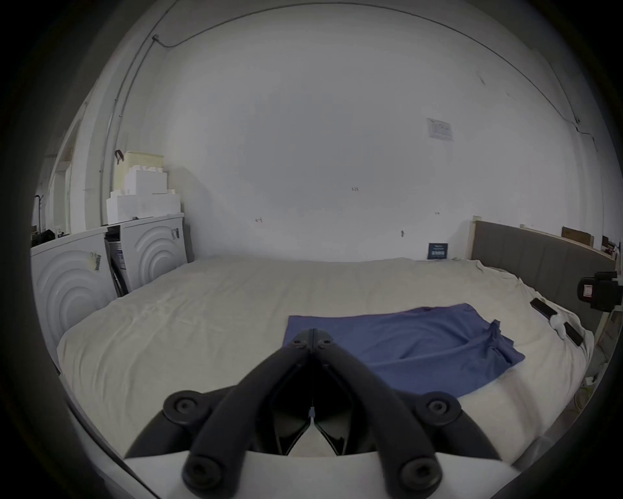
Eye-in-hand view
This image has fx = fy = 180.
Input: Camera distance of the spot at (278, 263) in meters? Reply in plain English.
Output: 1.090 m.
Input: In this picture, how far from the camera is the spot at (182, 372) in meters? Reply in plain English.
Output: Close to 0.284 m.
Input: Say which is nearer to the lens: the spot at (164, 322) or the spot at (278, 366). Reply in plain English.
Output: That's the spot at (278, 366).
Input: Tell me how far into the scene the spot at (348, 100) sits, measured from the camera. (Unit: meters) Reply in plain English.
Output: Depth: 0.968 m.
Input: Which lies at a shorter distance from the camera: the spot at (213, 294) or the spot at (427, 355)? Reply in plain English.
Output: It looks like the spot at (427, 355) is nearer.
